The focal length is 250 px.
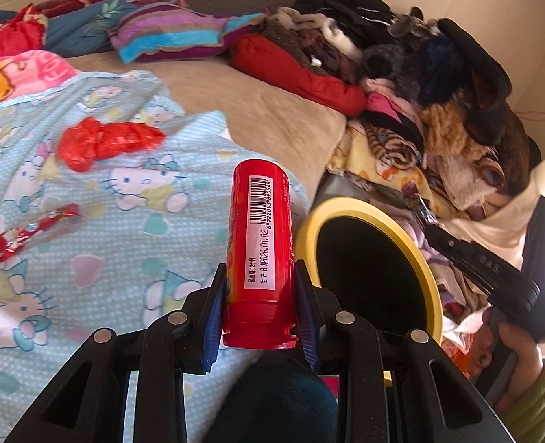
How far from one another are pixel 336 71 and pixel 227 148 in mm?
738

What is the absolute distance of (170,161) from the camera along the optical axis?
31.0 centimetres

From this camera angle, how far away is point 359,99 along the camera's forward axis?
2.643 ft

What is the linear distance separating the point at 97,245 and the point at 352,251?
34.3 centimetres

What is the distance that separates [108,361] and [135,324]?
0.145m

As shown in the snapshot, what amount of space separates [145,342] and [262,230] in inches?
2.65

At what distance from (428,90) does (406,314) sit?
747 millimetres

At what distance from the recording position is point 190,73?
23.03 inches

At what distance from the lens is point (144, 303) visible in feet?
0.617

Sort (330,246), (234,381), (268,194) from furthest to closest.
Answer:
(330,246) → (234,381) → (268,194)

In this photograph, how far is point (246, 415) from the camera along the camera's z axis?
6.31 inches

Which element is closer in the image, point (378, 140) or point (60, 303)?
point (60, 303)

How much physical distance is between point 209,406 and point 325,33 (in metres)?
1.064

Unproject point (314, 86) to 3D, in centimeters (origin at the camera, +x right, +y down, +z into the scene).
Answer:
(14.7, -45.2, 74.7)

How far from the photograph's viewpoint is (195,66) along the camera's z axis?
0.635 metres

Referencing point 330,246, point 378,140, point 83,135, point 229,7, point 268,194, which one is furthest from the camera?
point 229,7

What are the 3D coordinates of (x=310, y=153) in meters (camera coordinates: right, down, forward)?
(0.082, -0.145, 0.522)

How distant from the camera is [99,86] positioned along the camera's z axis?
36.4cm

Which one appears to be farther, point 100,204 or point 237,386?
point 100,204

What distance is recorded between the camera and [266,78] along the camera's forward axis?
0.729 m

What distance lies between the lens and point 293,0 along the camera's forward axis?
993mm

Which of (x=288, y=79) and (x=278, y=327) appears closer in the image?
(x=278, y=327)

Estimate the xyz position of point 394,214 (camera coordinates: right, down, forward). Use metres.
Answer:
(0.424, -0.022, 0.796)
